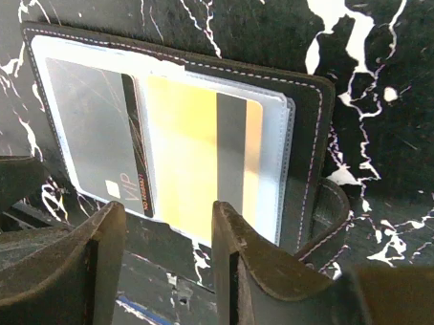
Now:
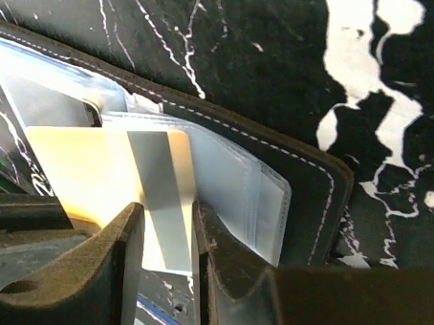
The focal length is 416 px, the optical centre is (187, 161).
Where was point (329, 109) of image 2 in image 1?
[313, 38]
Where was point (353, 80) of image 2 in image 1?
[327, 11]
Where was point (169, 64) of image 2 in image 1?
[193, 31]
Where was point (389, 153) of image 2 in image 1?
[356, 63]
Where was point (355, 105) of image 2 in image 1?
[330, 30]
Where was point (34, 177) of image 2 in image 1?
[45, 188]
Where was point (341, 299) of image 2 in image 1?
on the gripper
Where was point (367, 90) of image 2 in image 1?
[337, 16]
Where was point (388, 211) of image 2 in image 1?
[361, 115]
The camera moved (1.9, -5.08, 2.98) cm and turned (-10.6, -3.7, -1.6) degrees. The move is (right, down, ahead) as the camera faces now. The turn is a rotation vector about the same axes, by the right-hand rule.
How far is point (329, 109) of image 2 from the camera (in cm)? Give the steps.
In image 1: (313, 38)
Lens distortion: small
With the camera's turn undone = (313, 38) rotated by (10.6, 3.7, 1.6) degrees = (359, -51)
Shift in y = -51 − 109 = -160 px
Pixels from centre = -51 − 161 = -212 px
Depth = (focal length × move down − pixels from centre × move ahead) ÷ shift = (416 × (-5.08) − (-212) × 2.98) ÷ (-160) = (-2113.28 − (-631.76)) ÷ (-160) = -1481.52 ÷ (-160) = 9.3 cm
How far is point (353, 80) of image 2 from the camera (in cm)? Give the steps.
In image 1: (327, 11)
Lens distortion: small
With the camera's turn undone = (327, 11) rotated by (10.6, 3.7, 1.6) degrees = (378, -84)
Shift in y = -84 − 80 = -164 px
Pixels from centre = -84 − 161 = -245 px
Depth = (focal length × move down − pixels from centre × move ahead) ÷ shift = (416 × (-5.08) − (-245) × 2.98) ÷ (-164) = (-2113.28 − (-730.1)) ÷ (-164) = -1383.18 ÷ (-164) = 8.4 cm
